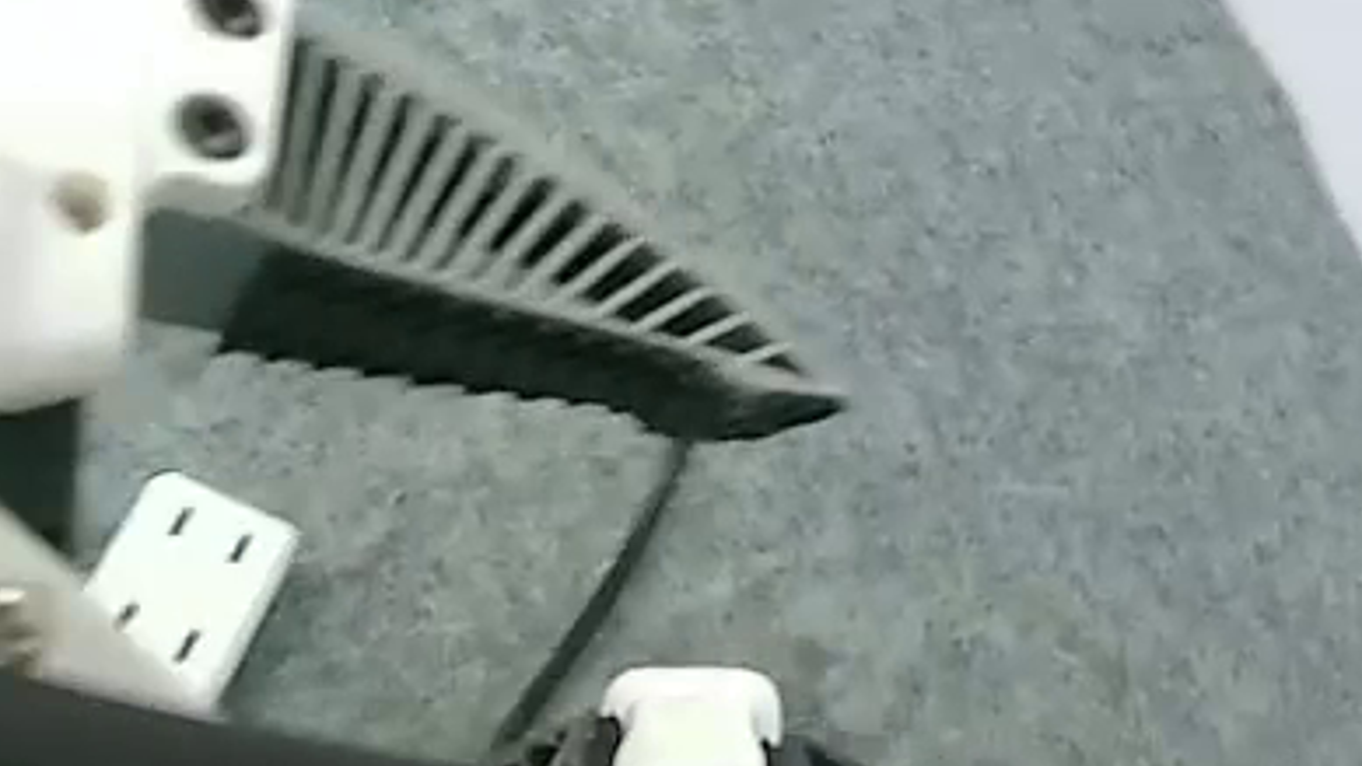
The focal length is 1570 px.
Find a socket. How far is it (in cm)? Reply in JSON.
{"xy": [187, 578], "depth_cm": 29.6}
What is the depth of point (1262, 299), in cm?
48.6
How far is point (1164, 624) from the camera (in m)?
0.418
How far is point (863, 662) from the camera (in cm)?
37.4
